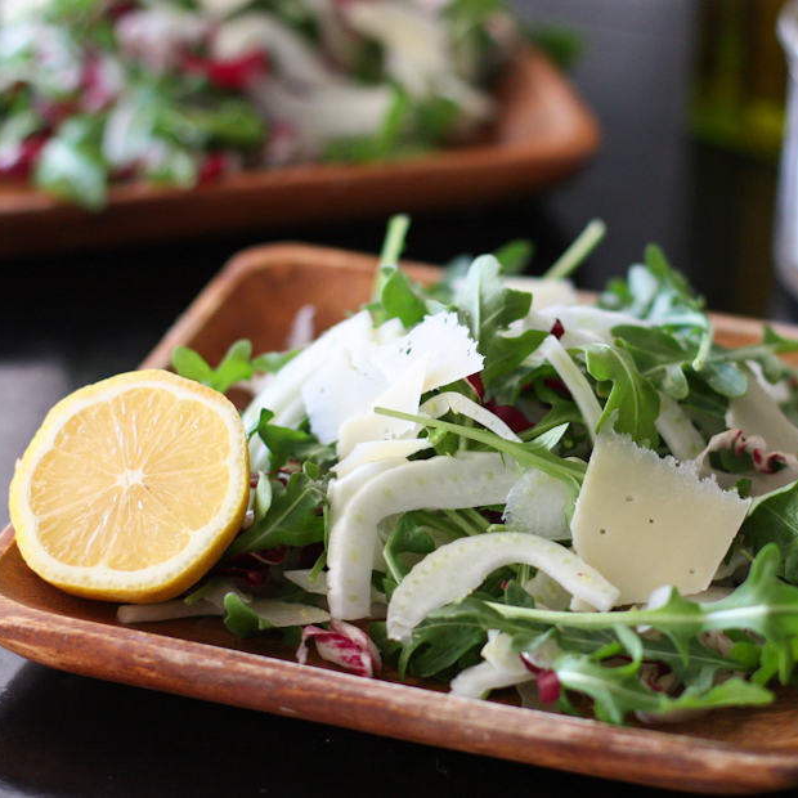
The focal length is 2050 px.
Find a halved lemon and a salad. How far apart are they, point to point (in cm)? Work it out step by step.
Halved lemon: pixel (130, 487), depth ≈ 46.5 cm
Salad: pixel (563, 494), depth ≈ 46.7 cm
Difference across the image ≈ 9.8 cm
Depth difference = 46.7 - 46.5 = 0.2 cm
Straight-line distance = √(difference across the image² + depth difference²) = √(9.8² + 0.2²) = 9.8 cm
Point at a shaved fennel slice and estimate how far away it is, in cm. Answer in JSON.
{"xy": [476, 565], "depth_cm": 45.7}
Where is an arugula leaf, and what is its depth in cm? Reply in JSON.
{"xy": [729, 613], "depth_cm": 43.7}
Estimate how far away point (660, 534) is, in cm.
46.0
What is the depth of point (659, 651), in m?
0.44
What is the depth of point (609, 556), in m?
0.46
